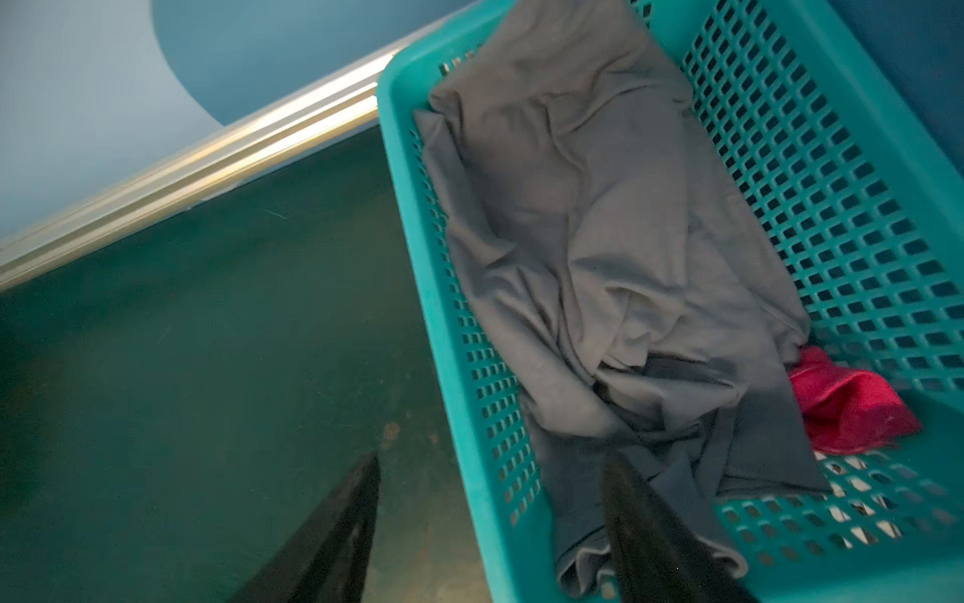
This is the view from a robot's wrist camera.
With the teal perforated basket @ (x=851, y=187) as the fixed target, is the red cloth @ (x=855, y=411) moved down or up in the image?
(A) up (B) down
(A)

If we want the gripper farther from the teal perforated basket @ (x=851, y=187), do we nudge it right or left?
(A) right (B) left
(B)

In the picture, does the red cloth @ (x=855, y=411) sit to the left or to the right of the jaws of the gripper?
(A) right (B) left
(A)

